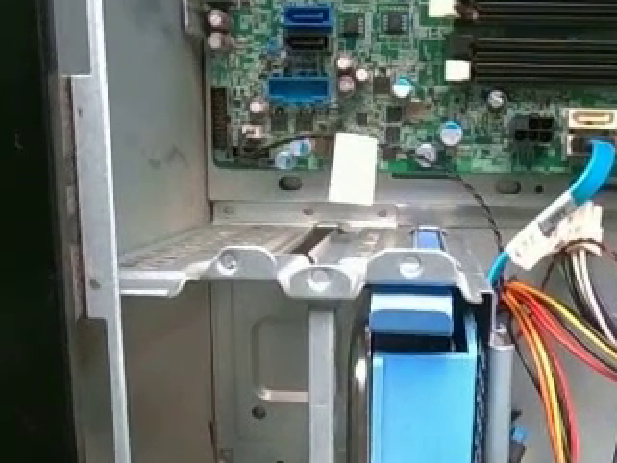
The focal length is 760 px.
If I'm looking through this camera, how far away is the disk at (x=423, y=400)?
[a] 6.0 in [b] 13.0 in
a
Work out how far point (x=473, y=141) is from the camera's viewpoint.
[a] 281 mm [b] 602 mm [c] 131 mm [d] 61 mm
a
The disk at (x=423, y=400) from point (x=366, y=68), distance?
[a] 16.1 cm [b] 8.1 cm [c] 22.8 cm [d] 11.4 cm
a
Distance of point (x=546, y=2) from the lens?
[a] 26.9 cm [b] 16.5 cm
a
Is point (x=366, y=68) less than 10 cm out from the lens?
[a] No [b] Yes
a
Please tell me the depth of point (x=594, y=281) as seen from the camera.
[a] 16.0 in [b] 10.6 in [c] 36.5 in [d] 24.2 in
b
